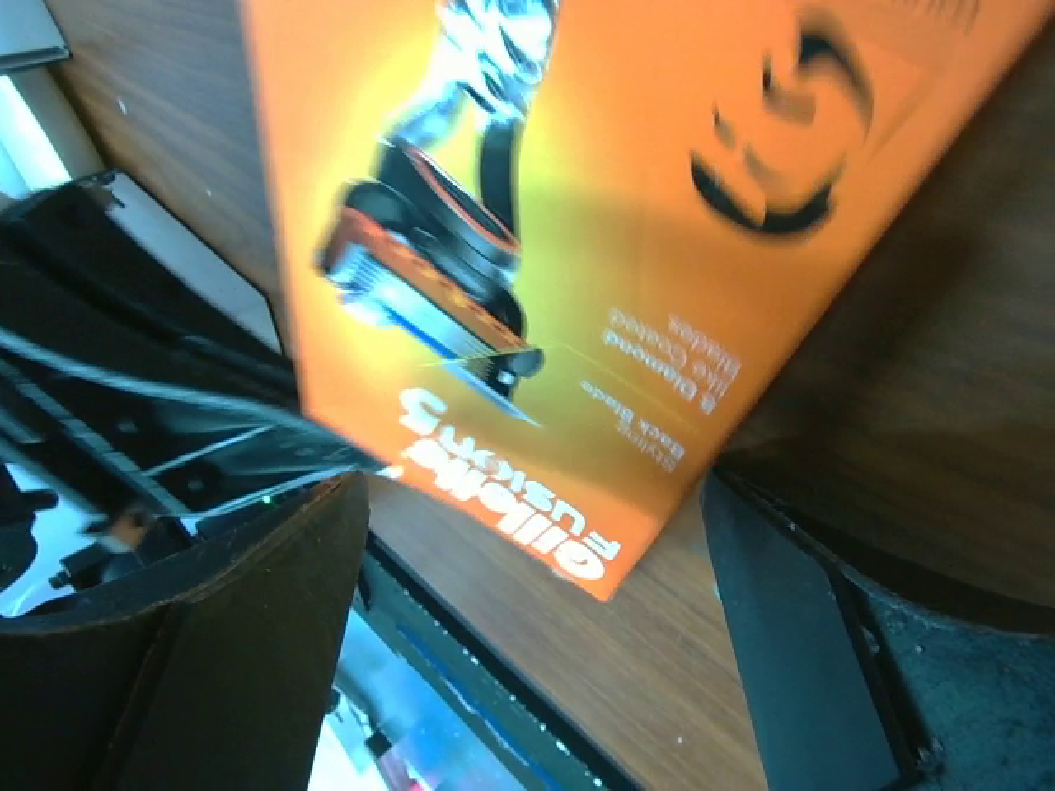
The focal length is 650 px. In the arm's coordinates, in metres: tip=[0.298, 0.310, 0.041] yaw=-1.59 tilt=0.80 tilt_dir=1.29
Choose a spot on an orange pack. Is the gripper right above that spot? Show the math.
Orange pack: at (569, 221)
Going straight down, the gripper lands at: (535, 482)
Gap right in the image ≈ 0.008 m
Gap up in the image ≈ 0.065 m
Image right, in the arm's axes = (cos(yaw), sin(yaw)) = (cos(-1.59), sin(-1.59)) = (-0.019, -1.000)
Image up, in the arm's axes = (-sin(yaw), cos(yaw)) = (1.000, -0.019)
Move = gap right × image right + gap up × image up = 0.008 × (-0.019, -1.000) + 0.065 × (1.000, -0.019) = (0.065, -0.009) m
New position = tip + move = (0.298, 0.310) + (0.065, -0.009) = (0.363, 0.301) m
Distance to move = √(0.065² + (-0.009)²) = 0.066 m
Lined up (within 0.02 m)? 0.066 ≥ 0.02, so no
